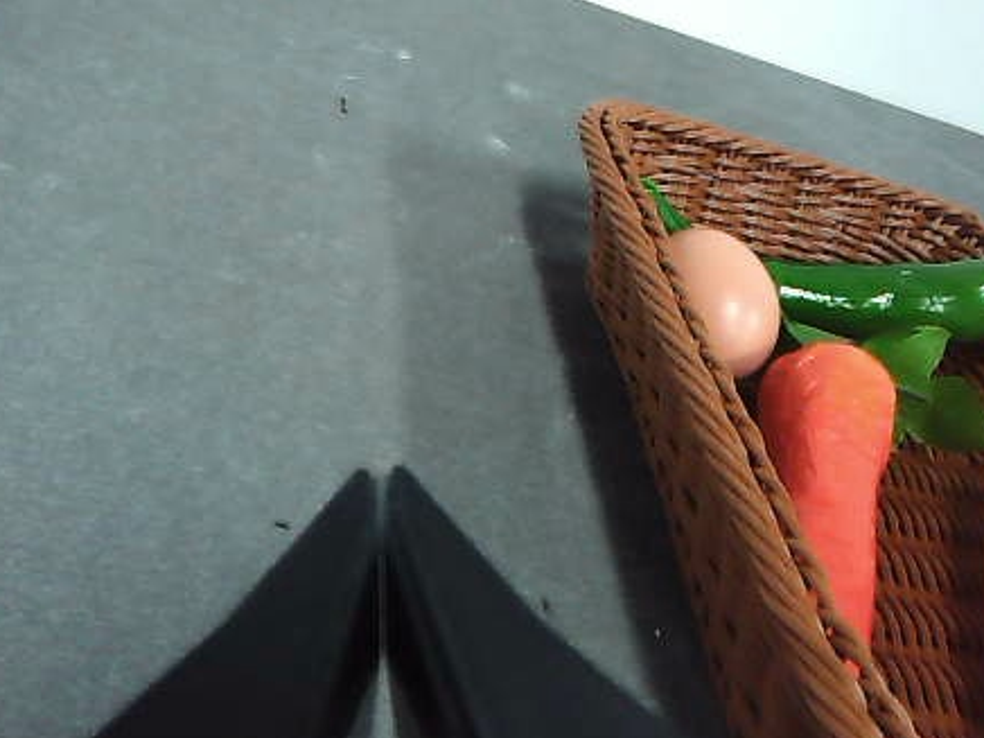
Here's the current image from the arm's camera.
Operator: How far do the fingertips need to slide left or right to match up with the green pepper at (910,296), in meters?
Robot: right 0.199 meters
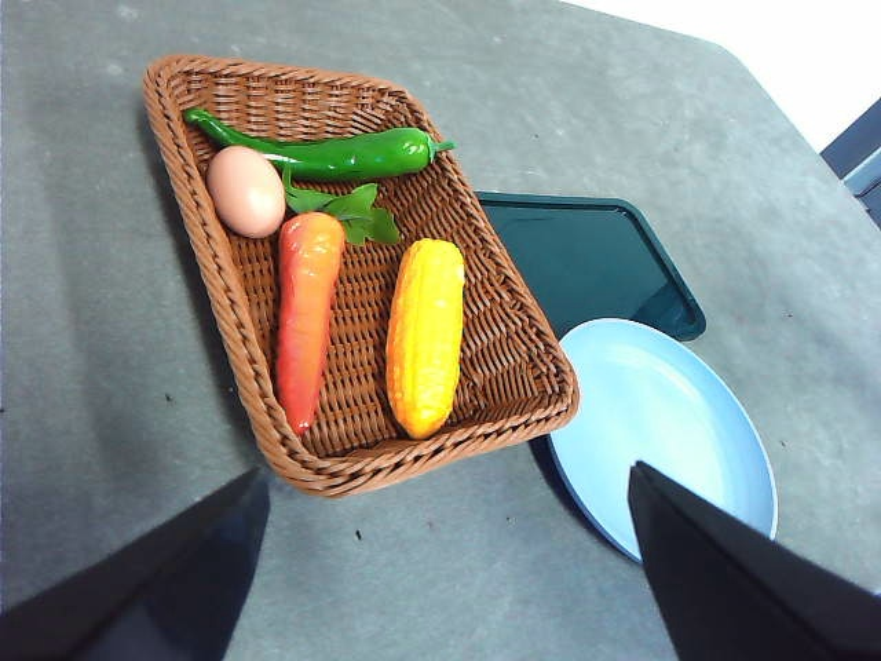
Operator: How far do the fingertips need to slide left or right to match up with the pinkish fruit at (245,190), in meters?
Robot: left 0.123 meters
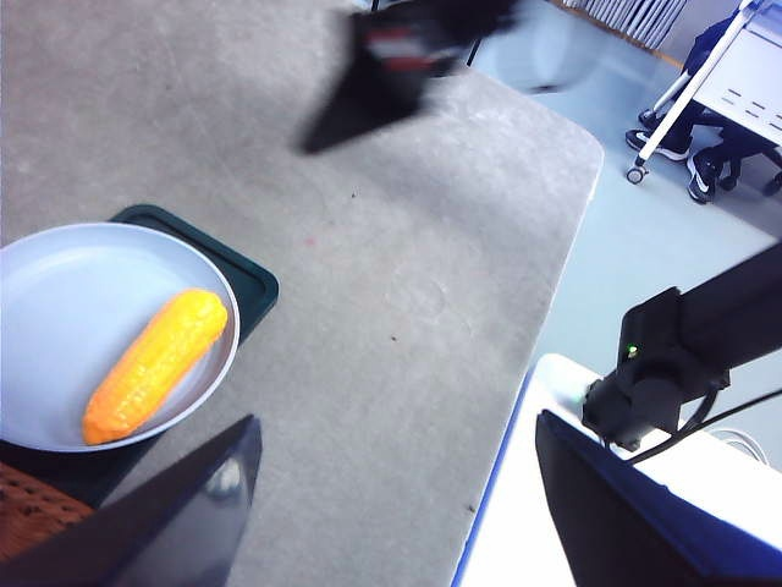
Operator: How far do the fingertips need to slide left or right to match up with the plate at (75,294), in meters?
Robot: left 0.267 meters
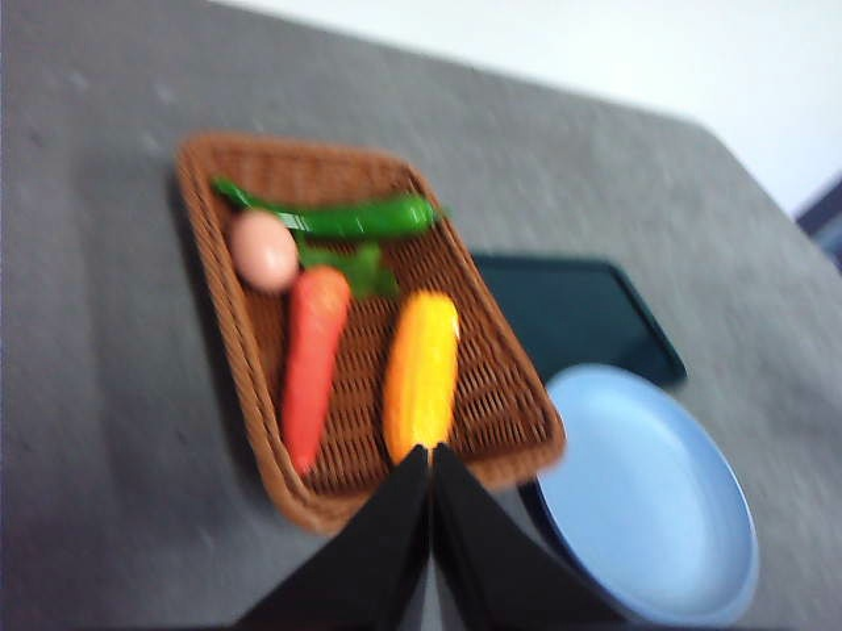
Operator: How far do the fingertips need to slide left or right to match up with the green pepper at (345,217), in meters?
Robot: left 0.066 meters
